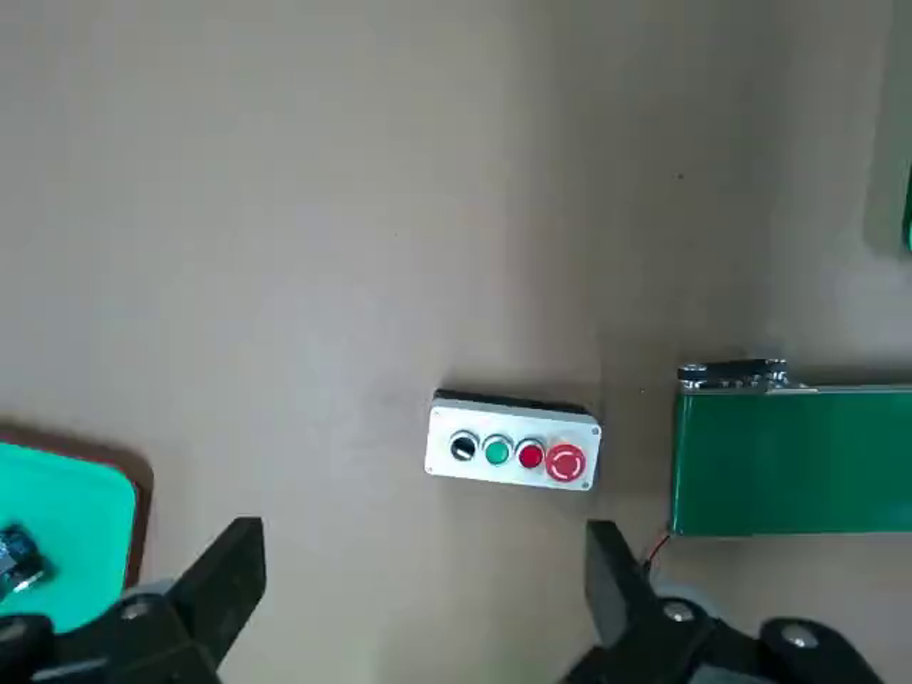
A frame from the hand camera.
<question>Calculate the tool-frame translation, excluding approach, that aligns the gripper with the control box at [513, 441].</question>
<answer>It's 56mm to the right and 88mm down in the gripper's frame.</answer>
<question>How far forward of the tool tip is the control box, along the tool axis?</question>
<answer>Roughly 382mm.</answer>
